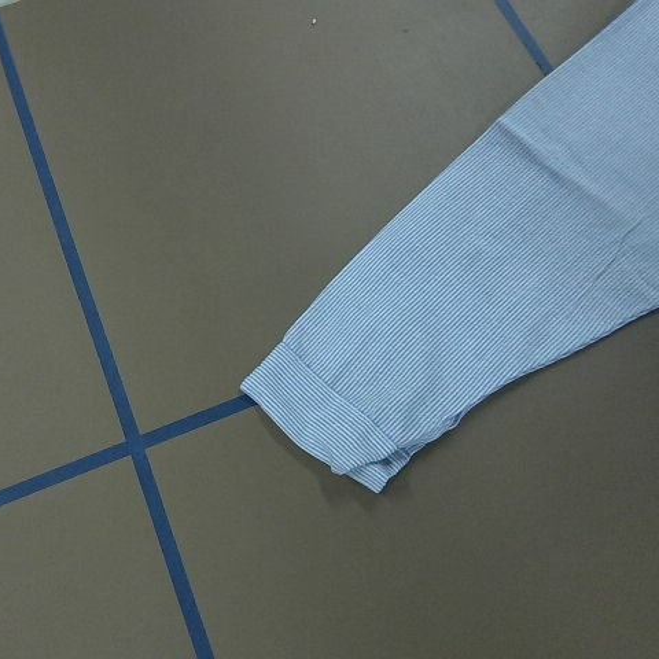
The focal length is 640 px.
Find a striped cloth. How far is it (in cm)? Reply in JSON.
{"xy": [541, 243], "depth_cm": 46.1}
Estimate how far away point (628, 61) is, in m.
0.506
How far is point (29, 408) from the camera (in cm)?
43.7
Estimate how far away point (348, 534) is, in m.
0.405
